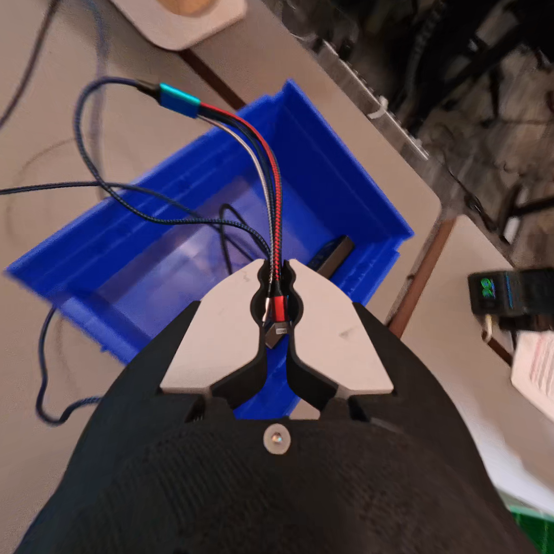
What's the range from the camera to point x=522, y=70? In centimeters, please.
202.1
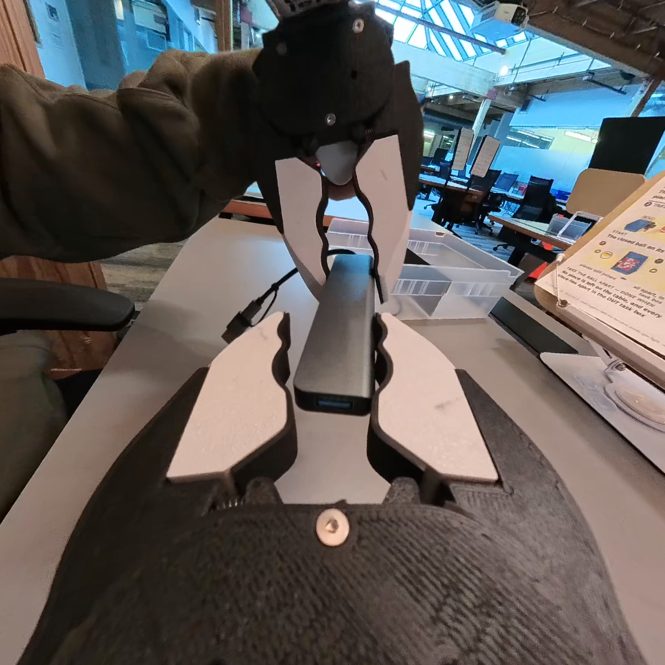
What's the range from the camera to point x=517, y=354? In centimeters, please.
44.7
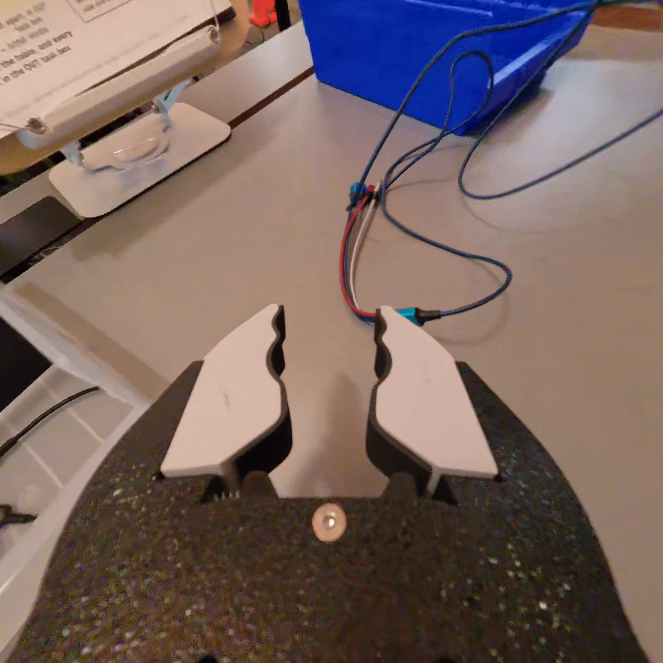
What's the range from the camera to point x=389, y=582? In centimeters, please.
4.2
